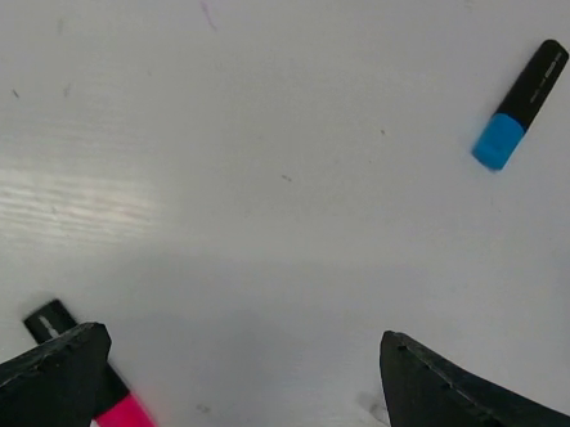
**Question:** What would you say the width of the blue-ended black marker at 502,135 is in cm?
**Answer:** Maybe 2.5cm.

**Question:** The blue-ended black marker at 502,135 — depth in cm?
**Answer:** About 35.5cm from the camera.

